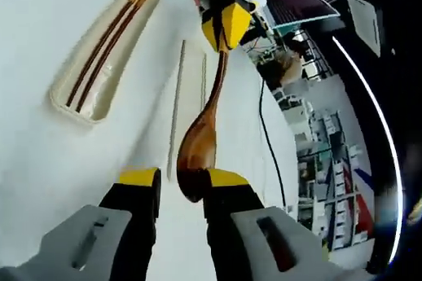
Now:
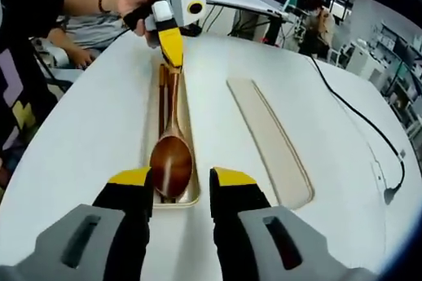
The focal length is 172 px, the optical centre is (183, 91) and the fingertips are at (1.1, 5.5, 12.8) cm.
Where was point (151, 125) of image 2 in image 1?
[93, 32]
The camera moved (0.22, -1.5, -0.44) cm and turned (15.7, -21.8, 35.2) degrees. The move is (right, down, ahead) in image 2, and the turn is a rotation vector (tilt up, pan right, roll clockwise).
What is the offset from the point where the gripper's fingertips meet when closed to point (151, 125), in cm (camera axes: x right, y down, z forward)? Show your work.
Same point in image 1: (93, 32)
Lens distortion: too large to triangulate
Depth by eye ≈ 20.4 cm
Right of the camera ≈ -3.9 cm
Down from the camera ≈ 4.2 cm
From the fingertips = (right, down, depth) − fingertips = (-3.9, 4.2, 20.4) − (1.1, 5.5, 12.8) = (-5.0, -1.3, 7.6) cm
Between the fingers? no
